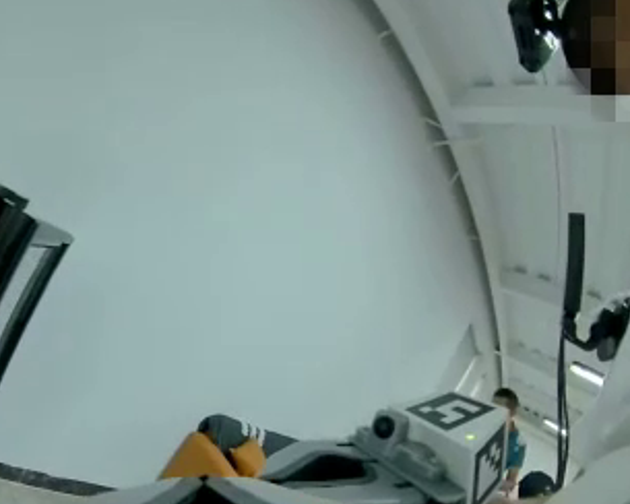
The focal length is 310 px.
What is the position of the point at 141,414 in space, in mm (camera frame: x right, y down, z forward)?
(-626, 603, 929)

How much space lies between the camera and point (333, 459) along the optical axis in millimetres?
216

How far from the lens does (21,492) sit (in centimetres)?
55.4

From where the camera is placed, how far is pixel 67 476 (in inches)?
28.39

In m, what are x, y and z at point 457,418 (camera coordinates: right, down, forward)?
(0.122, 0.124, 0.234)

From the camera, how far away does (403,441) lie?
23.0cm

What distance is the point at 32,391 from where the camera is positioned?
0.65 m

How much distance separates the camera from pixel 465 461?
0.622 feet

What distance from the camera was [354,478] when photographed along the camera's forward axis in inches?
8.27

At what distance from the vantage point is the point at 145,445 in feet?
3.10

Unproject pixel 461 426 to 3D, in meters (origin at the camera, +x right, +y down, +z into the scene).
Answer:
(0.121, 0.125, 0.222)

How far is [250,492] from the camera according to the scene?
7.9 cm
